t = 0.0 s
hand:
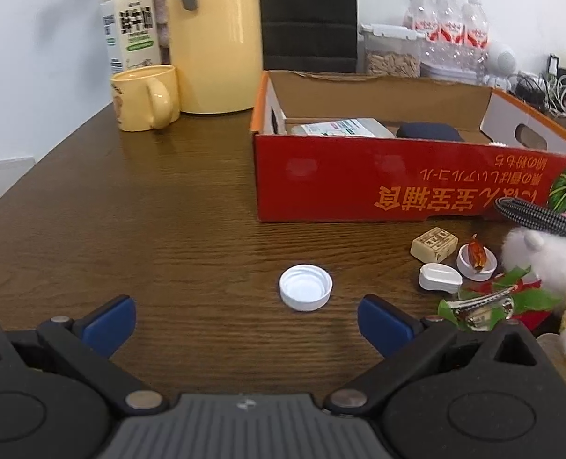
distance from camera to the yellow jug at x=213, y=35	16.2 inches
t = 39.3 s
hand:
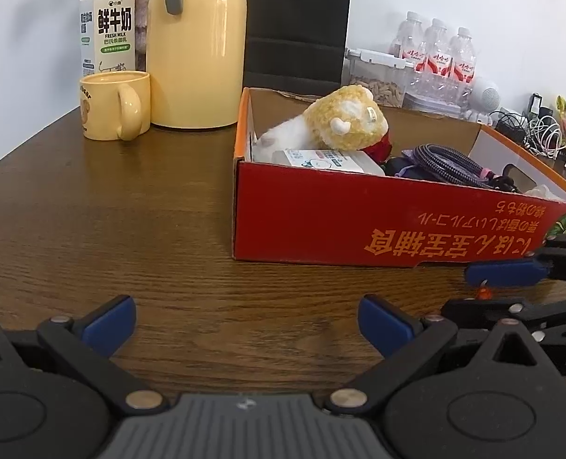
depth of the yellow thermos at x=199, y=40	15.1 inches
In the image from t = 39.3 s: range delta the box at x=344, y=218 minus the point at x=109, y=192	-2.9 inches
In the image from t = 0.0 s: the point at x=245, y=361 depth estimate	6.7 inches
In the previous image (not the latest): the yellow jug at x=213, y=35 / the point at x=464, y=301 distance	16.9 inches
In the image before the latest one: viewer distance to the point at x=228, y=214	10.9 inches
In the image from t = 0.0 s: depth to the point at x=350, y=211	10.1 inches
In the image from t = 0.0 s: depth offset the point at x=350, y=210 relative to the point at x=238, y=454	8.2 inches
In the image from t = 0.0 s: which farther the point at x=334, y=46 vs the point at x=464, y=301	the point at x=334, y=46
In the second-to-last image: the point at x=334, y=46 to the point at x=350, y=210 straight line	16.8 inches
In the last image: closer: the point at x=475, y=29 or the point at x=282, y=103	the point at x=282, y=103
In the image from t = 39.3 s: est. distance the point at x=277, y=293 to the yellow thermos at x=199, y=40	13.3 inches
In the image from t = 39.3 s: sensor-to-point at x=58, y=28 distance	21.1 inches
